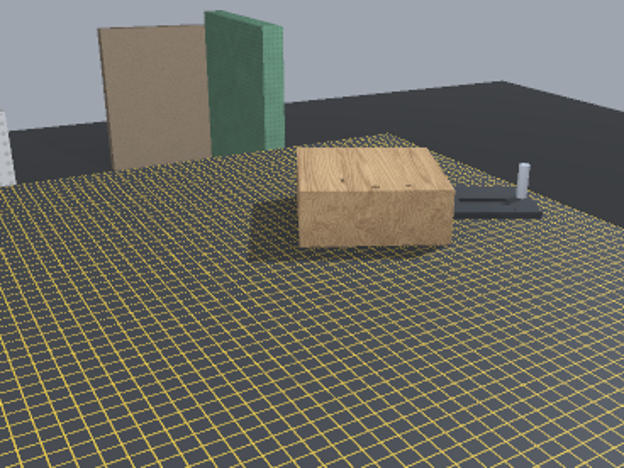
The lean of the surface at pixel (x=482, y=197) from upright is 89 deg.
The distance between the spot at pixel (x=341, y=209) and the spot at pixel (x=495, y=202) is 0.269 metres.
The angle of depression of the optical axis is 22 deg.
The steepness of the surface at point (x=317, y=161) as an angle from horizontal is 0 deg.
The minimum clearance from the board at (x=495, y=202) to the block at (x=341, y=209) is 0.016 metres.
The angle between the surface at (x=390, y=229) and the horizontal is 90 deg.
